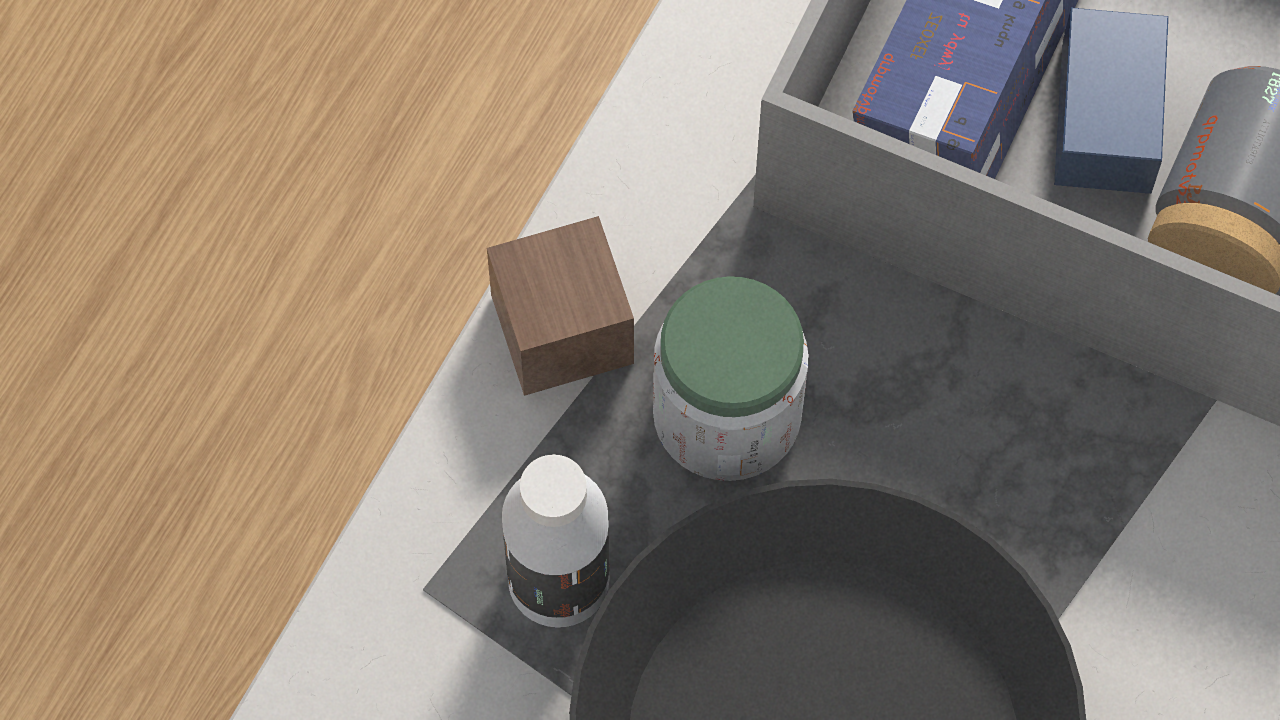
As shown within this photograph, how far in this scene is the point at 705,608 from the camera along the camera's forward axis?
1663 millimetres

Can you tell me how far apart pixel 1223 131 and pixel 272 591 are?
3.451 ft

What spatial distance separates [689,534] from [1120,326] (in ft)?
0.778

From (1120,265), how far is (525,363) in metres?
0.289

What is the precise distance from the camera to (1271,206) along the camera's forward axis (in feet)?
5.476

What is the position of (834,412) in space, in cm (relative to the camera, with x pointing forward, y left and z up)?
(170.7, -9.6, -2.6)

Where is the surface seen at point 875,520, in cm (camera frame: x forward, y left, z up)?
(165.4, -11.3, -7.7)

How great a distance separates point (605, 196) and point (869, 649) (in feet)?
0.900

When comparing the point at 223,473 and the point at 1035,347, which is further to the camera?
the point at 223,473

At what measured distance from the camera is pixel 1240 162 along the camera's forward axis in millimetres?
1675

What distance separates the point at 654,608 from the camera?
1.646 meters

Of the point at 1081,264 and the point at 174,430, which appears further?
the point at 174,430

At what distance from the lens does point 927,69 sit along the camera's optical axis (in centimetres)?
169.5

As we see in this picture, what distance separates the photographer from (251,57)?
2.706 meters

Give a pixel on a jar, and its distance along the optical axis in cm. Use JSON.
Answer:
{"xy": [1228, 181], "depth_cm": 167.1}

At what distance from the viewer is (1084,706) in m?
1.602

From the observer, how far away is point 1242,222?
5.466ft
